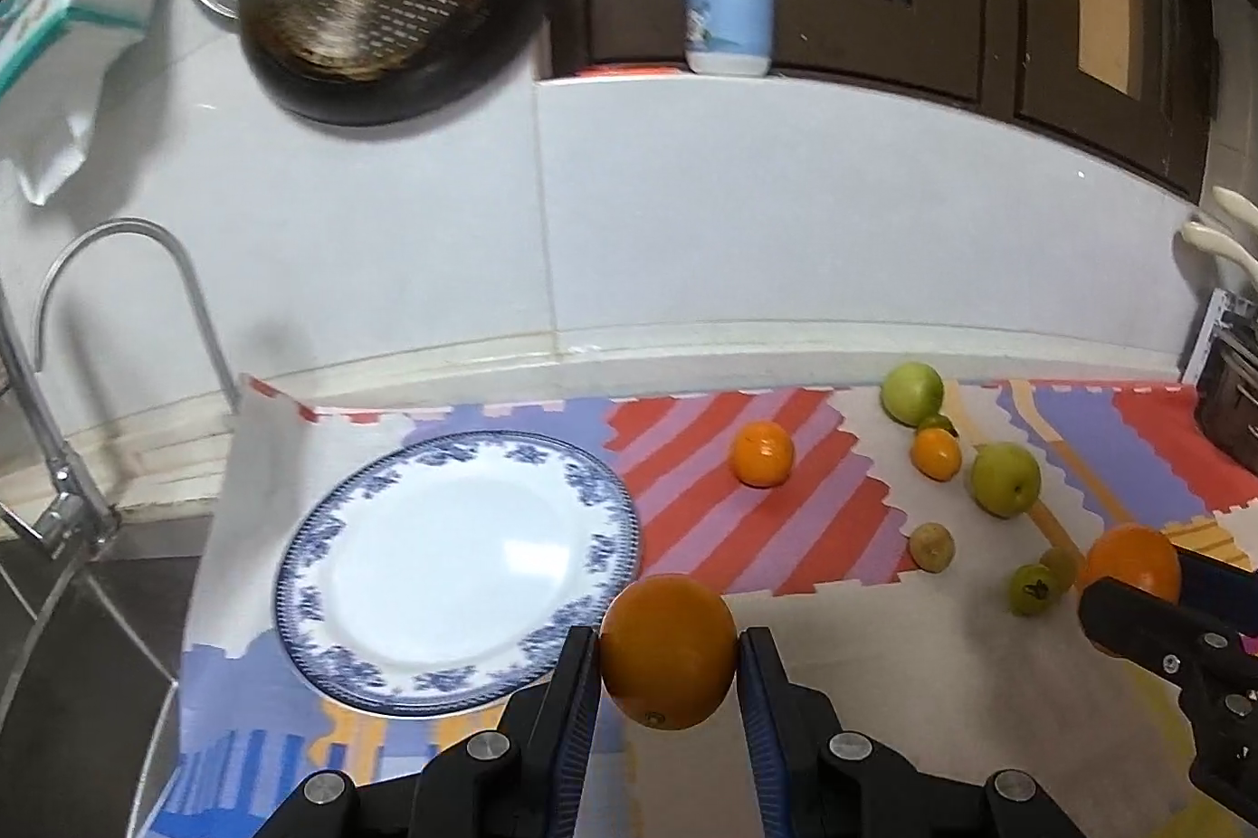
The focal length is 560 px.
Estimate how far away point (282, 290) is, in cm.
32.9
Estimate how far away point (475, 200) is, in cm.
31.9
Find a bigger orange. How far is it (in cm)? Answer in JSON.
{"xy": [666, 640], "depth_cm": 11.1}
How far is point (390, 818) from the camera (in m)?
0.065
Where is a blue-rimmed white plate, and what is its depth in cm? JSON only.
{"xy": [435, 583], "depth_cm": 28.5}
